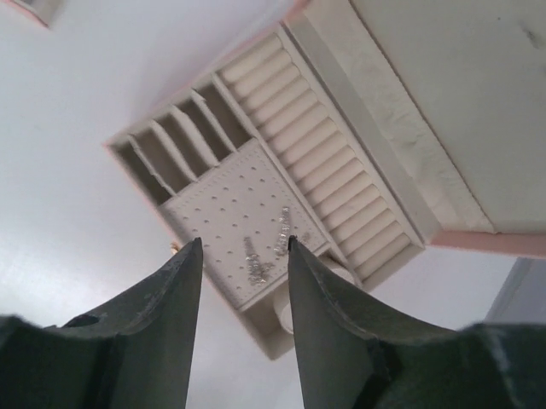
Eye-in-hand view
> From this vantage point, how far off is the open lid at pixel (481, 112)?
22.5 cm
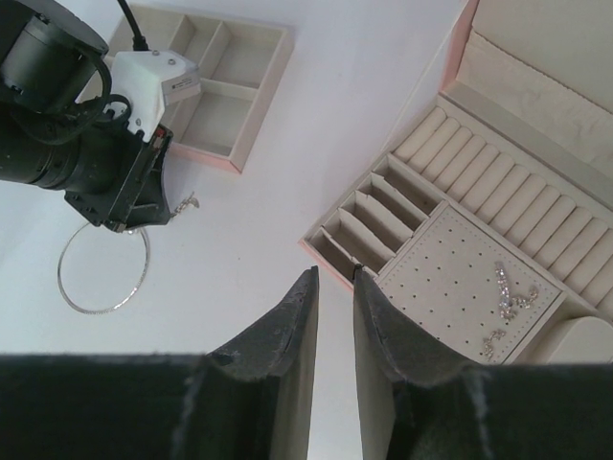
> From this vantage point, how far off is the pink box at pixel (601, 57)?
23.1 cm
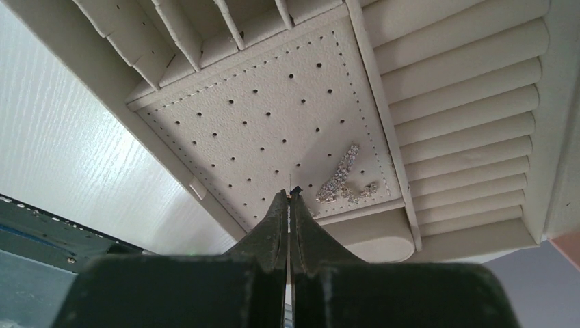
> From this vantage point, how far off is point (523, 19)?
10.3 cm
